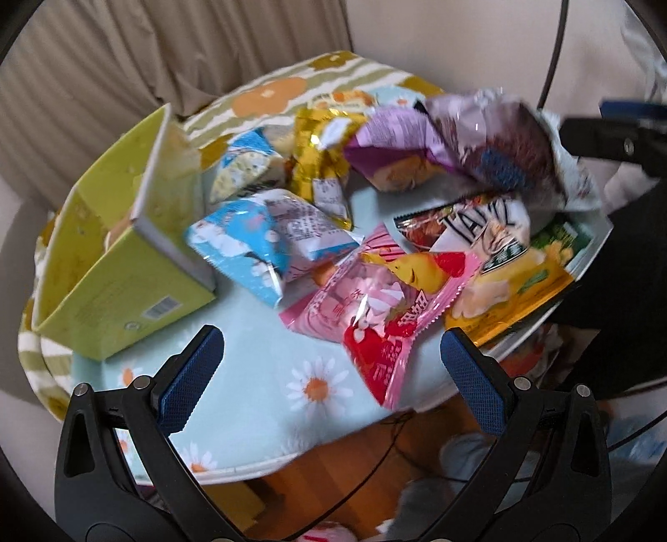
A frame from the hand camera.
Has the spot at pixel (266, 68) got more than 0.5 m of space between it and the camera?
Yes

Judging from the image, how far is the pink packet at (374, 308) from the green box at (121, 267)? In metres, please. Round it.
0.20 m

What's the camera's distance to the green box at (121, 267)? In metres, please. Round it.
0.15 m

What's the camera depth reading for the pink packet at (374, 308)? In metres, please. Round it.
0.16 m

